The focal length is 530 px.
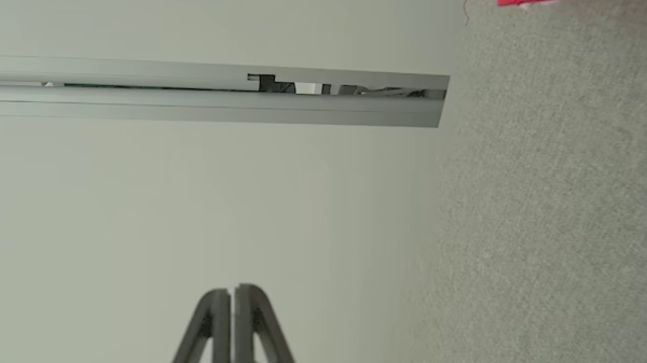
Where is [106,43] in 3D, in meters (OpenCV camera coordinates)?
(-0.235, -0.151, 0.552)

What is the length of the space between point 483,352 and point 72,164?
0.493 meters

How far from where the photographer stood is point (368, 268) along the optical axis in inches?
28.07

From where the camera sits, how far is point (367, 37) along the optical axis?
1.962 ft

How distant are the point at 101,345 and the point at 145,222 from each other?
0.705 ft

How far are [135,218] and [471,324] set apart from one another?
44.6 cm

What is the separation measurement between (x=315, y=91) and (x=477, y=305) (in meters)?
0.351

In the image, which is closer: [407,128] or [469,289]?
[469,289]

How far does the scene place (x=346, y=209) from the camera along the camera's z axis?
0.673m

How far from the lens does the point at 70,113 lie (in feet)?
1.861

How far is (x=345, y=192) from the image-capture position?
0.662 meters

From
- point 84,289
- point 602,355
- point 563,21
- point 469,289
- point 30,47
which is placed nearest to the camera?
point 602,355

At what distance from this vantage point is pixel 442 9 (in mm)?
605

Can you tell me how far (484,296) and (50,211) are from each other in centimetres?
52.2

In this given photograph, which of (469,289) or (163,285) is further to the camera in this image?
(163,285)

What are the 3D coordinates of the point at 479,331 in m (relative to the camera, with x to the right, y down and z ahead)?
(0.085, 0.083, 0.308)

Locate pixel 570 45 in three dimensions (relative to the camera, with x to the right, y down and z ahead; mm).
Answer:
(104, -58, 251)

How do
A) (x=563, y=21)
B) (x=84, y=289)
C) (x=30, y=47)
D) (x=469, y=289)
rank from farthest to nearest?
(x=84, y=289)
(x=30, y=47)
(x=469, y=289)
(x=563, y=21)

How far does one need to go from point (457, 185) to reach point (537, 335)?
124mm

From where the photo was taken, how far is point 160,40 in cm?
56.0

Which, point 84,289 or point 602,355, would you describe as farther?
point 84,289

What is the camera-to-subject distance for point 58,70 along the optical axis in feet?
1.811

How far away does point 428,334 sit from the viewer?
0.385 metres
